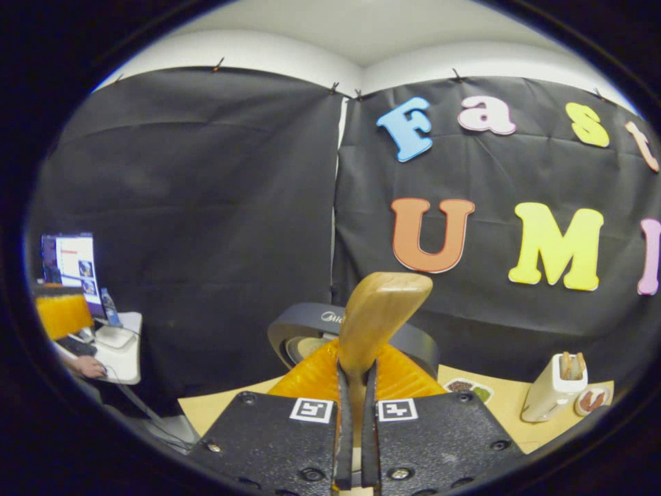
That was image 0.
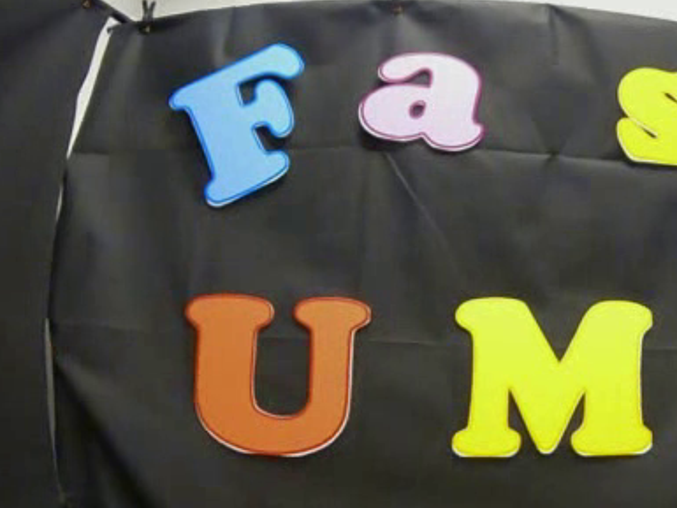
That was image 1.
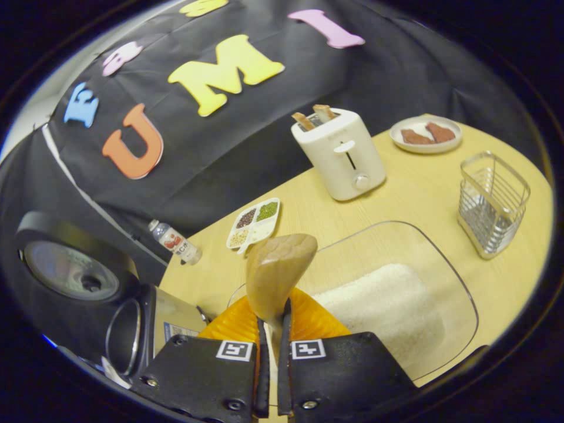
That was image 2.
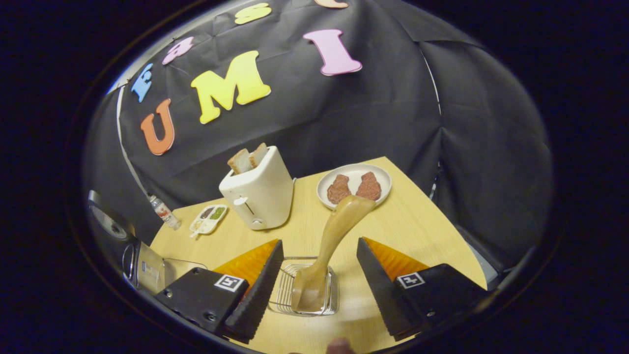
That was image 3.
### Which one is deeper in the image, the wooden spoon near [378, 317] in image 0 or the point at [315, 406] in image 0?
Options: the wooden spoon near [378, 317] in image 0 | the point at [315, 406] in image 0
the wooden spoon near [378, 317] in image 0

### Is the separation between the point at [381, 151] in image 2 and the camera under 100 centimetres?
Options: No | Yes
Yes

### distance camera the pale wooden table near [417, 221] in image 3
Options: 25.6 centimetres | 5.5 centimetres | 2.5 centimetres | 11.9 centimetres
25.6 centimetres

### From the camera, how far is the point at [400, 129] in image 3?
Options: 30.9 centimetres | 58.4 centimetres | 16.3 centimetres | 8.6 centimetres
58.4 centimetres

